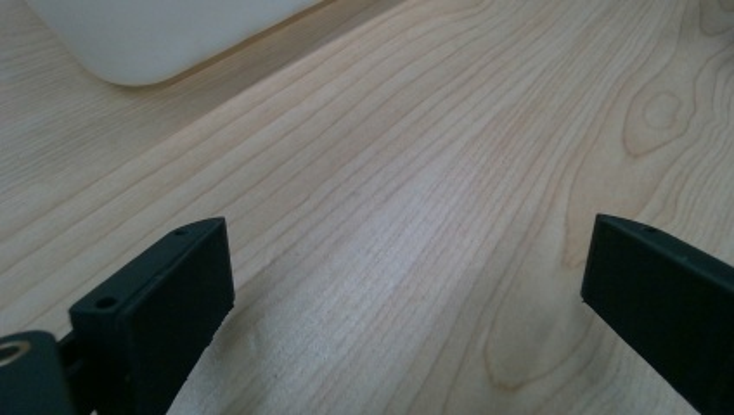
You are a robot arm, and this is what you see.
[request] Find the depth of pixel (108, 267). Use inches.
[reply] 4.3 inches.
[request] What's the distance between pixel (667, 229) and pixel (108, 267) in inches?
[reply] 6.8 inches.
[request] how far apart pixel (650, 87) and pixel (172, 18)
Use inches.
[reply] 7.5 inches.
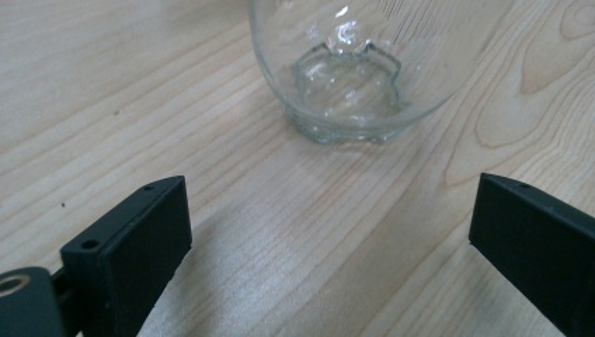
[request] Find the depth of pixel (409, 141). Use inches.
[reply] 5.0 inches.
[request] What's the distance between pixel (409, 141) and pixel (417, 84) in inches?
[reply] 1.4 inches.
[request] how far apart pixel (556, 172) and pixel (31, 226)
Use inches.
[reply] 7.8 inches.
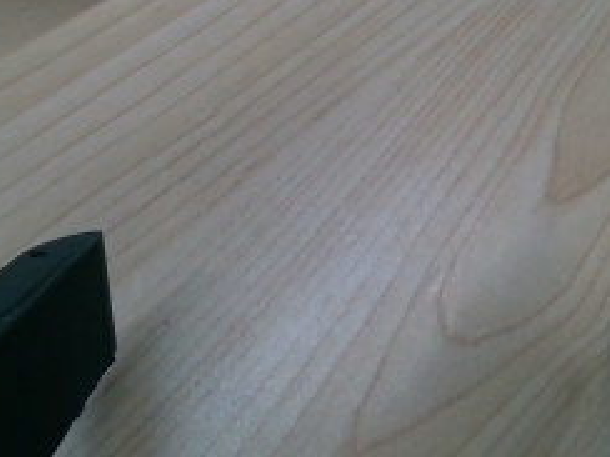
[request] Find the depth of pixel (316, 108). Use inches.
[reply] 5.4 inches.
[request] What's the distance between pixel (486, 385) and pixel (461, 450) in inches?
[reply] 0.5 inches.
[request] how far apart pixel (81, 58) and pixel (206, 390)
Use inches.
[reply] 3.8 inches.
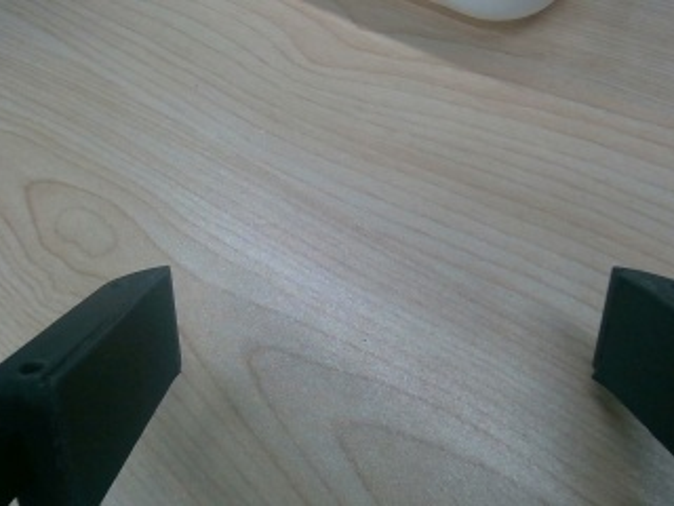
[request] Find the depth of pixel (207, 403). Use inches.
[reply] 4.1 inches.
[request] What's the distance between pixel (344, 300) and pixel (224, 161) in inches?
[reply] 2.4 inches.
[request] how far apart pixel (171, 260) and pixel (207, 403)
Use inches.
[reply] 1.7 inches.
